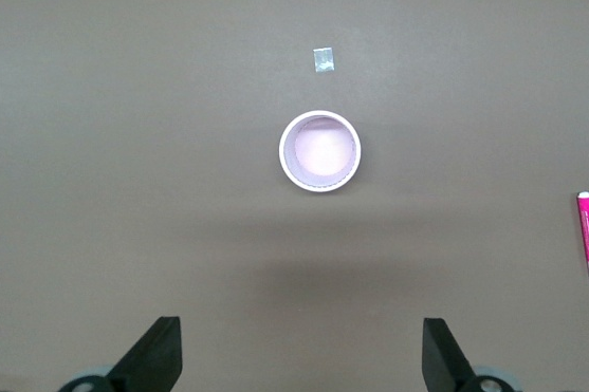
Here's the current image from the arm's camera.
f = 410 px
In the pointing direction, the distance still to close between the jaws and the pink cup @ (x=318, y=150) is 0.356 m.
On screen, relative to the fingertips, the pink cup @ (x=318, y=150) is higher.
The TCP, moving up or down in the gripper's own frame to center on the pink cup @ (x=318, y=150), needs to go 0.059 m up.
